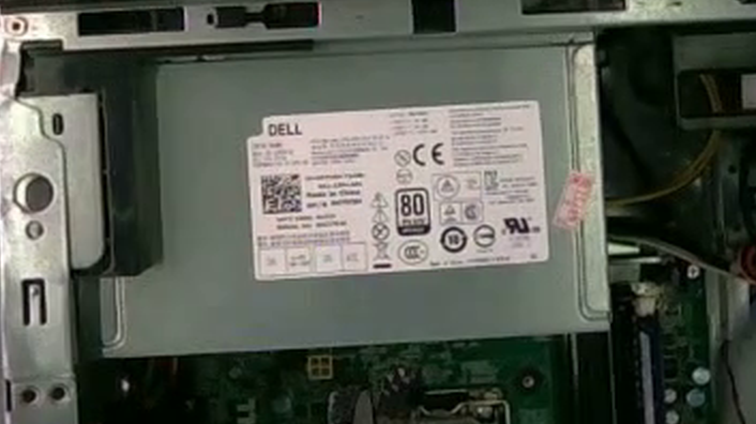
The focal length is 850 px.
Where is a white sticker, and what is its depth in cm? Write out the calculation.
Pixel: (375, 189)
Edge pixels: (252, 199), (543, 180)
Size in the image = sqrt((543 - 252)**2 + (199 - 180)**2) = 292 px
Actual size ~ 7.6 cm
Depth = focal length * actual size / size in the image = 850 * 7.6 / 292 = 22.1 cm
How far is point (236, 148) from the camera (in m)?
0.220
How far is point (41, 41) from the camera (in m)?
0.211
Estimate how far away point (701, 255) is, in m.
0.360
